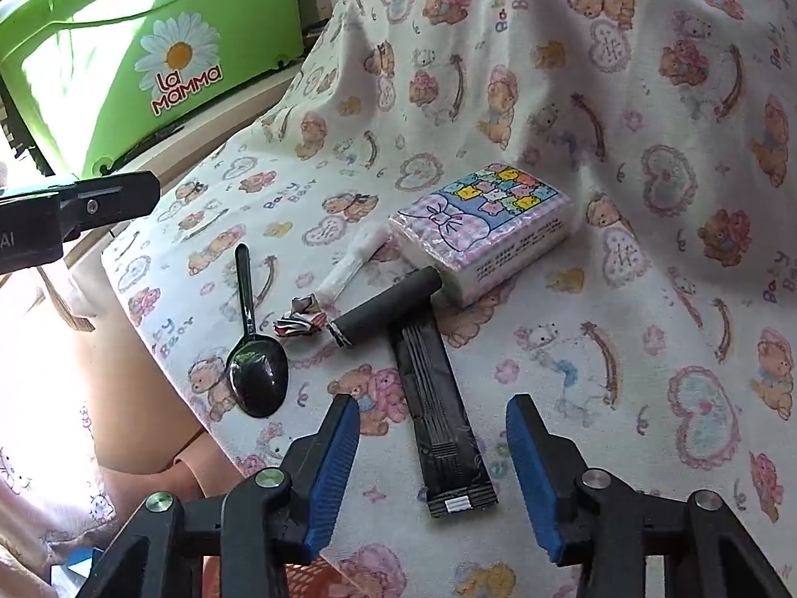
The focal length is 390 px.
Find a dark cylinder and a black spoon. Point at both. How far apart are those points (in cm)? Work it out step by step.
Dark cylinder: at (393, 303), depth: about 15.5 cm
Black spoon: at (259, 363), depth: about 15.1 cm
Offset in the image plane: about 6.2 cm
Depth offset = 15.5 - 15.1 = 0.4 cm
Distance = sqrt(offset in the image plane^2 + depth offset^2) = sqrt(6.2^2 + 0.4^2) = 6.2 cm
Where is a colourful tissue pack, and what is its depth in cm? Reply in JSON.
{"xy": [495, 220], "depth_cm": 16.0}
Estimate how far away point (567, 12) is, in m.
0.15
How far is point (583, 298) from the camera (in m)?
0.17
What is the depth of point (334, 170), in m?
0.26
